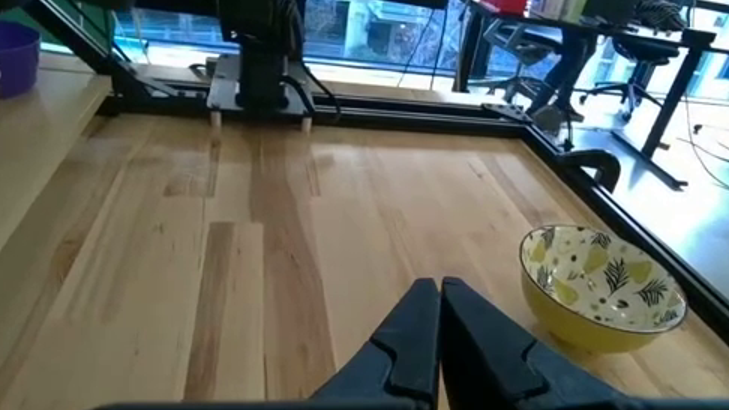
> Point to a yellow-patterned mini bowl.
(600, 287)
